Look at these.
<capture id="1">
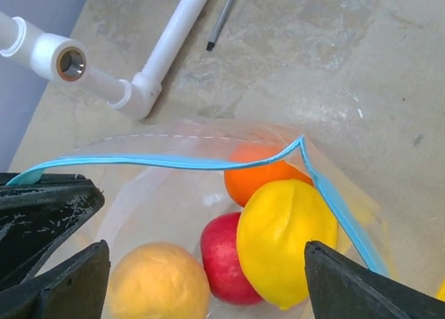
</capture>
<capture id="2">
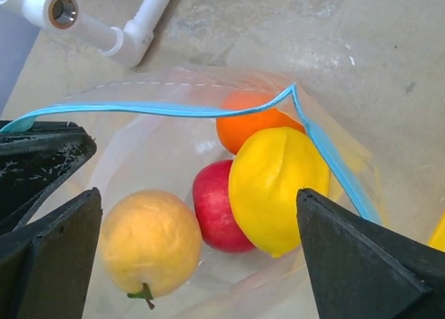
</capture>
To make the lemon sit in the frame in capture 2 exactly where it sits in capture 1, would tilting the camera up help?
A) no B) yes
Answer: B
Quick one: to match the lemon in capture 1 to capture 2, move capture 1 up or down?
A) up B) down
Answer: A
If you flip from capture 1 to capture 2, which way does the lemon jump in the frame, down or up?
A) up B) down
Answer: A
